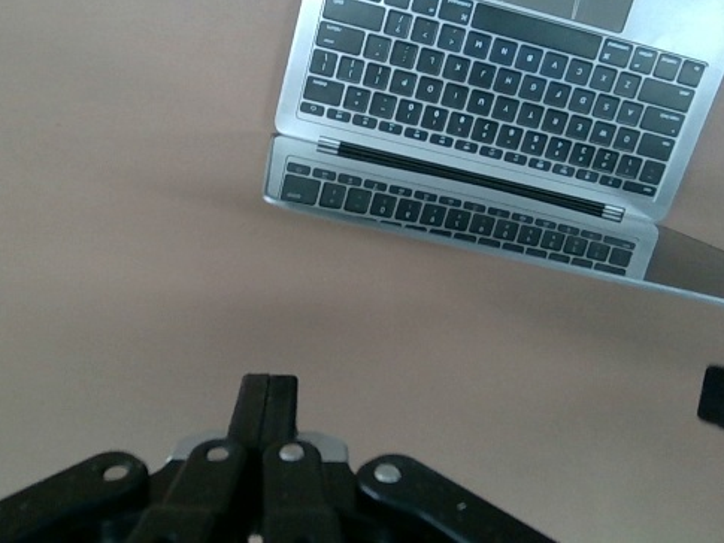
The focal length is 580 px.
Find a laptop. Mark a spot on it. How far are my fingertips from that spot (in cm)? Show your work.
Where the fingertips would meet: pixel (268, 410), depth ≈ 16.4 cm
Laptop: pixel (520, 24), depth ≈ 39.2 cm
Forward = object depth − fingertip depth = 39.2 − 16.4 = 22.8 cm
Right of the fingertips ≈ 15.7 cm
Down from the fingertips ≈ -17.6 cm
Distance = √(forward² + right² + down²) = √(22.8² + 15.7² + (-17.6)²) = 32.8 cm
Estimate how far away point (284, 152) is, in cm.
35.9
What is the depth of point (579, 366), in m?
0.46
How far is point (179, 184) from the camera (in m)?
0.41
